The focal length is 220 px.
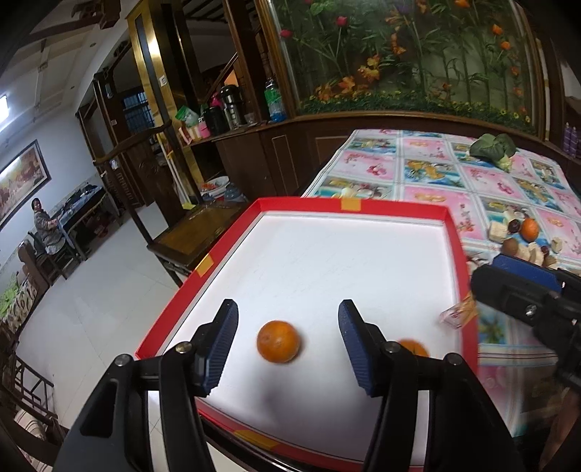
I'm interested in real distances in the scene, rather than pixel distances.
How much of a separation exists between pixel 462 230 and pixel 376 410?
25.1 cm

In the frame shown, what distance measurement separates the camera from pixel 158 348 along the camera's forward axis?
175 mm

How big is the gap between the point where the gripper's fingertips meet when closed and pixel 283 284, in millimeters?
89

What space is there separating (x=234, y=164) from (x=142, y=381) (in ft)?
5.634

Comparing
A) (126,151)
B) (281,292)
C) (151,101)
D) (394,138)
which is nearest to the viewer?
(281,292)

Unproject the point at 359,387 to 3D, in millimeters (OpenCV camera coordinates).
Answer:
(49, 98, 127)

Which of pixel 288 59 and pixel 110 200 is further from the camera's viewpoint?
pixel 110 200

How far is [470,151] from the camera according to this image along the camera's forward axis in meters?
0.393

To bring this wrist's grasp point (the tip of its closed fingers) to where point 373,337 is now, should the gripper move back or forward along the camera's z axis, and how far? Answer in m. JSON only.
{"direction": "back", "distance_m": 0.047}

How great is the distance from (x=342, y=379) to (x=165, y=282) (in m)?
1.656

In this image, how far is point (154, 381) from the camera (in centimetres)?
6.1

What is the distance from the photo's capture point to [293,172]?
1.576 metres

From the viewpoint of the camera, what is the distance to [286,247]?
0.264 metres

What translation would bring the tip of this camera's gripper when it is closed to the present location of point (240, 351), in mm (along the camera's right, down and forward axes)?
(-39, 53, 38)

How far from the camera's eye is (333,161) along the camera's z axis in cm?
45.7

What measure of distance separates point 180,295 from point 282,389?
137mm

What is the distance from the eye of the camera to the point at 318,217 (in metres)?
0.297

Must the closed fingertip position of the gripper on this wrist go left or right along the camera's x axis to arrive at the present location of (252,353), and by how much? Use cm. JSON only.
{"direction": "left", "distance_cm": 2.9}

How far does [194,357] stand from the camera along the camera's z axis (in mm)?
71

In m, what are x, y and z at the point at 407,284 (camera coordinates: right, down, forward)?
(0.110, 0.036, 0.185)

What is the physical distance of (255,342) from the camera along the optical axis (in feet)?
0.567

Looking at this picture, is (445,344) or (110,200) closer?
(445,344)

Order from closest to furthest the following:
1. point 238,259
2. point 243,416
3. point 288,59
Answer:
point 243,416 < point 238,259 < point 288,59

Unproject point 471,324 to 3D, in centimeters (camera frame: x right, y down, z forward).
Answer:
(13.6, 5.8, 11.7)

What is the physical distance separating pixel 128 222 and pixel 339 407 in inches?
144.32

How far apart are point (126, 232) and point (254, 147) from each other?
230.3cm

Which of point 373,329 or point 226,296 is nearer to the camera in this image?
point 373,329
